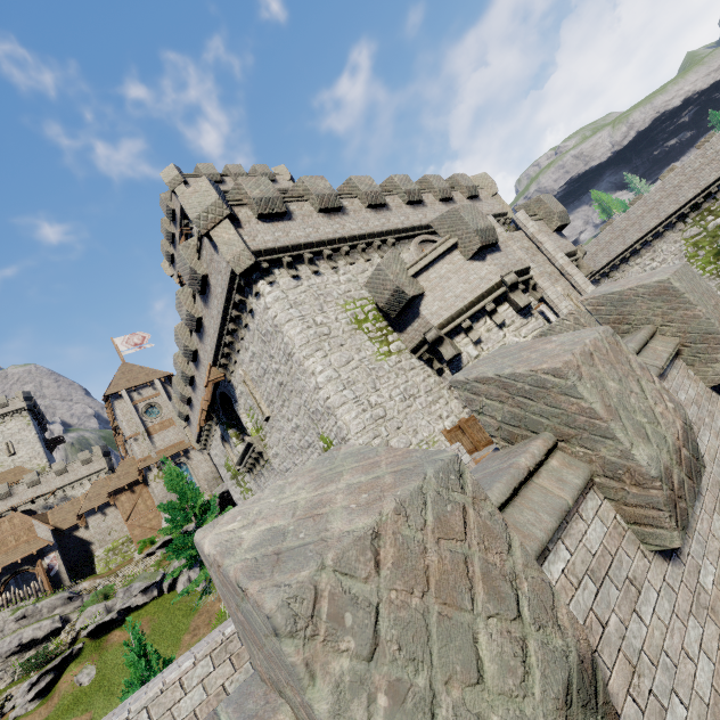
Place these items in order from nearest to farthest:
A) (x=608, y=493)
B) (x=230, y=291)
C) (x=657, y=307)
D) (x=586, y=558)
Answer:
(x=586, y=558) < (x=608, y=493) < (x=657, y=307) < (x=230, y=291)

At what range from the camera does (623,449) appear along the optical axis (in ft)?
10.2

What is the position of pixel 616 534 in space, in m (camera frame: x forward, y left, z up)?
(3.18, -2.25, -1.53)

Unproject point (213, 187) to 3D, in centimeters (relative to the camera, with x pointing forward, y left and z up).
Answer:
(1354, 542, 640)

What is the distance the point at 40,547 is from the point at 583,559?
48.4 metres

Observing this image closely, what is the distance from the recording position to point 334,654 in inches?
57.7

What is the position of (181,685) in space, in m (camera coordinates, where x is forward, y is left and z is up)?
(4.45, 2.18, -3.97)

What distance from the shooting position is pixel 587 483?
10.7 feet

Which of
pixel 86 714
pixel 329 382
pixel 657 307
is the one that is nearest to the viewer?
pixel 657 307

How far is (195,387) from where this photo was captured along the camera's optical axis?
2320 centimetres

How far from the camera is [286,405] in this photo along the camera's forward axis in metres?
15.0

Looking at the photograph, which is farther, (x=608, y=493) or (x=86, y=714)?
(x=86, y=714)

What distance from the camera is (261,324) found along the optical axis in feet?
46.8

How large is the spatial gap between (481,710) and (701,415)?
553cm

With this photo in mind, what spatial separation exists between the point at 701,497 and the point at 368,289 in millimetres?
11804

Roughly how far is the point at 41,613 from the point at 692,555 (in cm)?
4122

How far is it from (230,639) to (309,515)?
4.19m

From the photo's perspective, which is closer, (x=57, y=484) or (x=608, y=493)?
(x=608, y=493)

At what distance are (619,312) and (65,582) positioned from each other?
160ft

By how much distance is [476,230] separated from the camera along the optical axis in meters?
13.0

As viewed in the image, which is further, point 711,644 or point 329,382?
point 329,382

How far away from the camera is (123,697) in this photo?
11.1m

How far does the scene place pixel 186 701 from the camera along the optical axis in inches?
173
